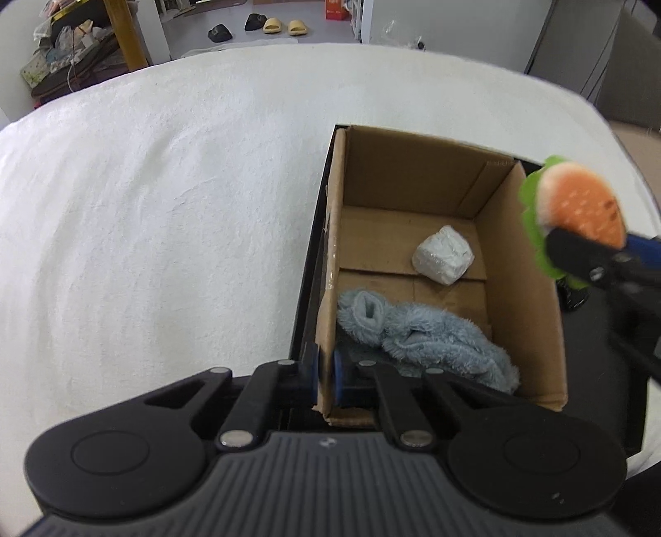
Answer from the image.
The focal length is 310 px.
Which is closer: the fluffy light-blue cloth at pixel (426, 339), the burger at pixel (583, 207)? Of the fluffy light-blue cloth at pixel (426, 339) and the burger at pixel (583, 207), the camera is closer to the burger.
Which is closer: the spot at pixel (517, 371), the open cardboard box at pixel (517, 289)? Of the spot at pixel (517, 371) and the open cardboard box at pixel (517, 289), the camera is closer to the spot at pixel (517, 371).
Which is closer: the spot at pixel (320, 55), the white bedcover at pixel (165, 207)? Of the spot at pixel (320, 55) and the white bedcover at pixel (165, 207), the camera is closer to the white bedcover at pixel (165, 207).
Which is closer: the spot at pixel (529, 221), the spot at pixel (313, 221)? Of the spot at pixel (529, 221) and the spot at pixel (313, 221), the camera is closer to the spot at pixel (529, 221).
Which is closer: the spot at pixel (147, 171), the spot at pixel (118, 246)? Of the spot at pixel (147, 171) and the spot at pixel (118, 246), the camera is closer to the spot at pixel (118, 246).
